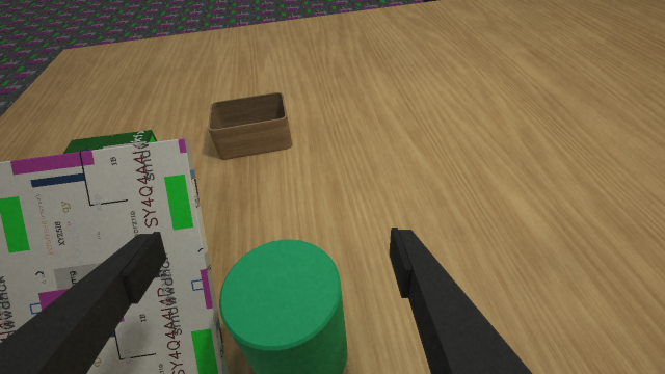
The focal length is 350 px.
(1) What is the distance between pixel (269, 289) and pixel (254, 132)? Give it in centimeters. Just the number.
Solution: 17.9
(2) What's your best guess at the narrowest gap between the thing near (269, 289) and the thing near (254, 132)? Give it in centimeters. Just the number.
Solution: 15.0
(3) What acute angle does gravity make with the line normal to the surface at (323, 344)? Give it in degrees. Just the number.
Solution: 90
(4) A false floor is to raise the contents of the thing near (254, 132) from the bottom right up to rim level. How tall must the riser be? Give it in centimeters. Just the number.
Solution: 2.9
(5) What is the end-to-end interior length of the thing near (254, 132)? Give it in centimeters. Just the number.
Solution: 6.1
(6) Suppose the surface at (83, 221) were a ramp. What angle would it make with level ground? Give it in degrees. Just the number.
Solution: 51
